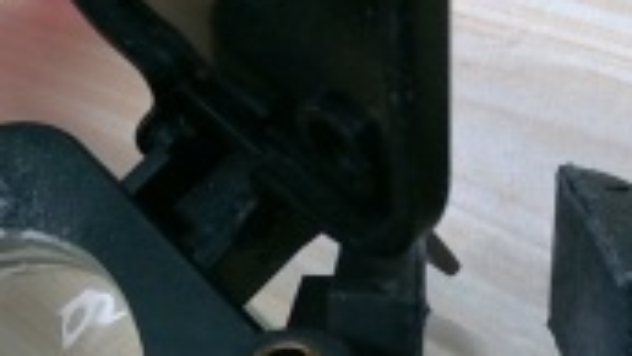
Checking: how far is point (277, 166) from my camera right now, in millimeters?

Somewhere near 71 mm.

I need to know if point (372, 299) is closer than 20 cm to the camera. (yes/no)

yes

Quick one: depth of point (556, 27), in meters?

Close to 0.195 m.

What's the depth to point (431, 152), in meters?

It's 0.063 m away.

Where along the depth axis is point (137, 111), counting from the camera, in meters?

Point (137, 111) sits about 0.226 m away.

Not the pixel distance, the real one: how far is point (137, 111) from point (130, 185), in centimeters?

Roughly 12.5 cm in a straight line.

